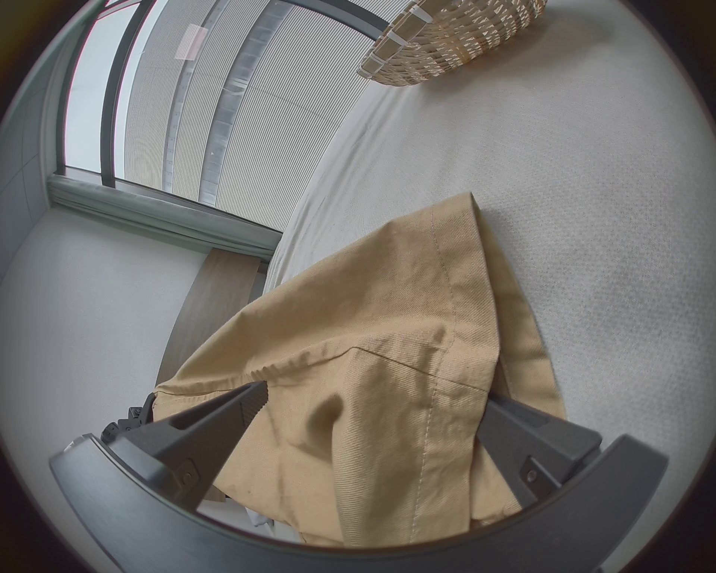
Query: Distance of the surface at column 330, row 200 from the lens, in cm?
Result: 36.2 cm
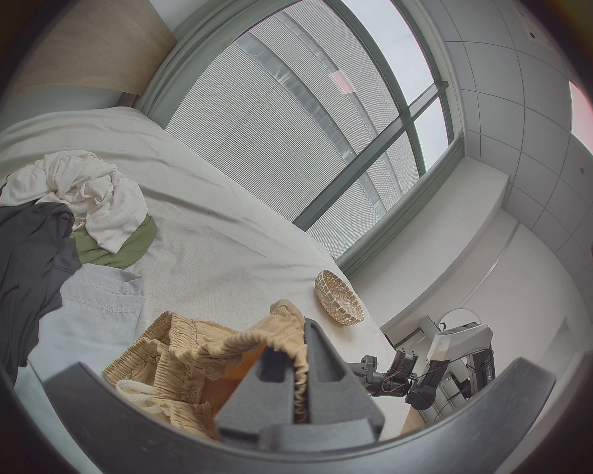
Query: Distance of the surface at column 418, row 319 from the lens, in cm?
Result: 180.5 cm
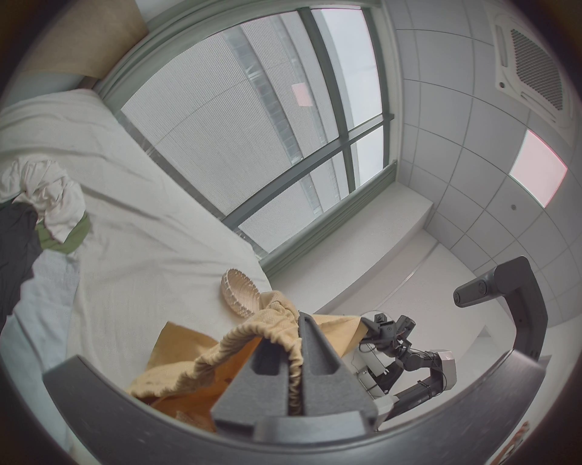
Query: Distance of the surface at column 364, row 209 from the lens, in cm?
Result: 234.5 cm
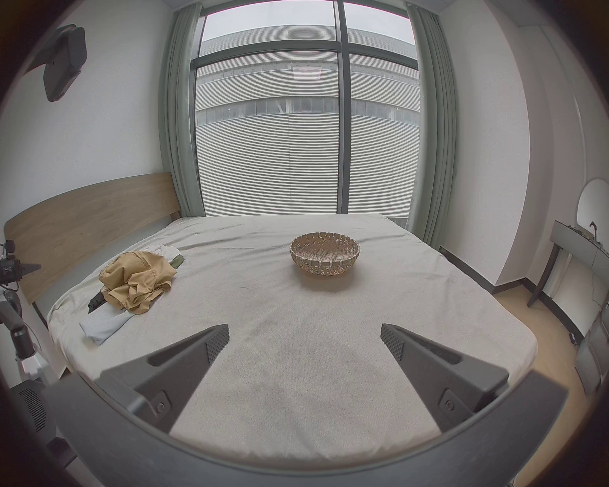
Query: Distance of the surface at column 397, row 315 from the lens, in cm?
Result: 40.0 cm
